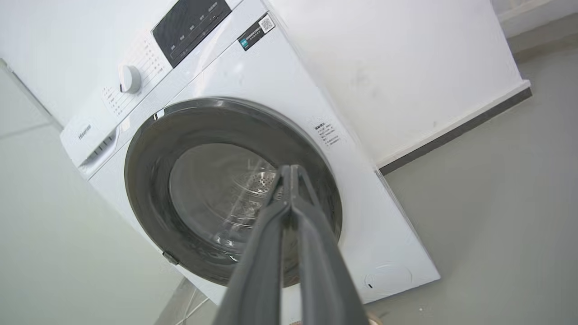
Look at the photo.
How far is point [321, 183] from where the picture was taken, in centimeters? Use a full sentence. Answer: The range from the camera to point [321, 183] is 41.0 cm.
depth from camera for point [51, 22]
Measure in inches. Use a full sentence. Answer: Point [51, 22] appears at a camera distance of 35.8 in.
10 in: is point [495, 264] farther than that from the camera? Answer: yes
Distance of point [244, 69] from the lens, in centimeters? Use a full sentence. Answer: Seen from the camera, point [244, 69] lies at a depth of 39.9 cm.
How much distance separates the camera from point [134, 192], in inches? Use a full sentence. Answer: Measured from the camera, point [134, 192] is 19.9 in away.
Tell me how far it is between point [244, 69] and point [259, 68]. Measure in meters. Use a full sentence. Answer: Measured point to point, point [244, 69] and point [259, 68] are 0.027 m apart.
